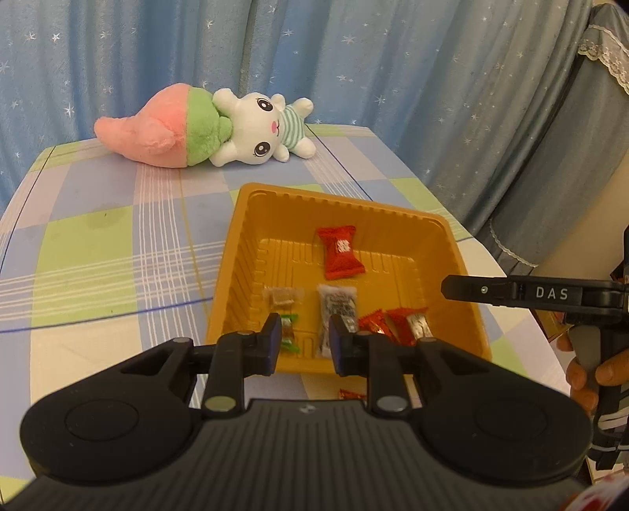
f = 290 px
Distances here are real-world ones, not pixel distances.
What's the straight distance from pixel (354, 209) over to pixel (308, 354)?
Somewhere around 17.9 cm.
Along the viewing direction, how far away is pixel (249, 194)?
Around 32.5 cm.
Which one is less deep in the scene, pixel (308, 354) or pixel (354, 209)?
That would be pixel (308, 354).
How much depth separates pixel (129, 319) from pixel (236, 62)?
Pixel (236, 62) sits 24.8 cm further back.
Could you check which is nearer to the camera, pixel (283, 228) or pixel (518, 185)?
The closer one is pixel (283, 228).
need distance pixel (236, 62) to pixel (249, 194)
They're about 38.7 cm apart.
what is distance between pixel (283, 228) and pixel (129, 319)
I get 21.3 cm.
